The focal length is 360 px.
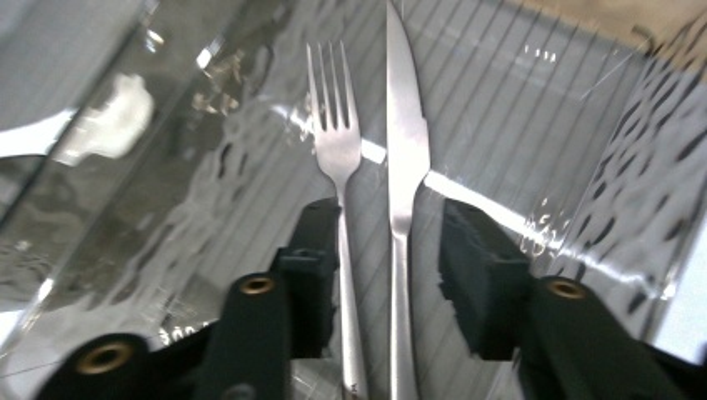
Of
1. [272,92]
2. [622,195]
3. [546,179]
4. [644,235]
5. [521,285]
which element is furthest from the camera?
[272,92]

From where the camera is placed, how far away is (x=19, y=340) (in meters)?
0.182

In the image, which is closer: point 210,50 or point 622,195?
point 622,195

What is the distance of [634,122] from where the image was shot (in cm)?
16.3

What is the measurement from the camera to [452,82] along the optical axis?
18.8cm

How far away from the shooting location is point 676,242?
0.342 feet

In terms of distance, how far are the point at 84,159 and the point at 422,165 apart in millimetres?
184

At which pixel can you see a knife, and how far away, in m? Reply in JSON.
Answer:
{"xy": [407, 142], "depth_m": 0.182}

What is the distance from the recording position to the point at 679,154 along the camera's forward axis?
122 mm

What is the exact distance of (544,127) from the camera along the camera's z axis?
0.180 metres

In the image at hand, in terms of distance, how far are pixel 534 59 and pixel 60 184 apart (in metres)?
0.262

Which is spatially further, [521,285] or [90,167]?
[90,167]

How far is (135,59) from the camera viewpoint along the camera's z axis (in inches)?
8.18

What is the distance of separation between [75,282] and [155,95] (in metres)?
0.107

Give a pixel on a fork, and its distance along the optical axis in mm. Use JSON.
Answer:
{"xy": [337, 157], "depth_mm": 183}

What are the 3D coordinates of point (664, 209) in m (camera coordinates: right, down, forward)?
(0.100, 0.003, 0.116)

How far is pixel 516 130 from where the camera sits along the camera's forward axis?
18.1cm

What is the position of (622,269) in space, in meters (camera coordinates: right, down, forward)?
(0.090, 0.023, 0.119)

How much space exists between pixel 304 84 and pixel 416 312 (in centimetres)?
13.0
